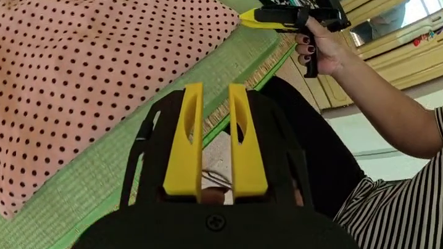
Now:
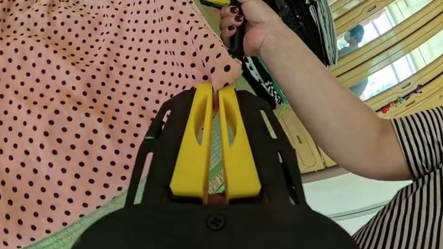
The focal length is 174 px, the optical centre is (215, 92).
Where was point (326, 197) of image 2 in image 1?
[357, 135]
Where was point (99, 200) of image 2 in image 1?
[107, 120]
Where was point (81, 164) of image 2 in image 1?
[90, 89]
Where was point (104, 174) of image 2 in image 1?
[112, 95]
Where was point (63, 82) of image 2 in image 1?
[70, 23]
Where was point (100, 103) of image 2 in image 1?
[105, 33]
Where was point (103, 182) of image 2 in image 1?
[111, 103]
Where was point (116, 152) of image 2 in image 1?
[123, 73]
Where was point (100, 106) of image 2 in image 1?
[106, 35]
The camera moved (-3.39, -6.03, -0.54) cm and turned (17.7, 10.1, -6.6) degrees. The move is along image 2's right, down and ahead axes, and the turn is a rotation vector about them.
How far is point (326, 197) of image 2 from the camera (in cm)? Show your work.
Match in image 1: (357, 135)
Lens distortion: too large to triangulate
Estimated depth ~ 124.0 cm
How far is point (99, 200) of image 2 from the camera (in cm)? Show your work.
Match in image 1: (107, 120)
Lens distortion: too large to triangulate
Estimated depth ~ 16.2 cm
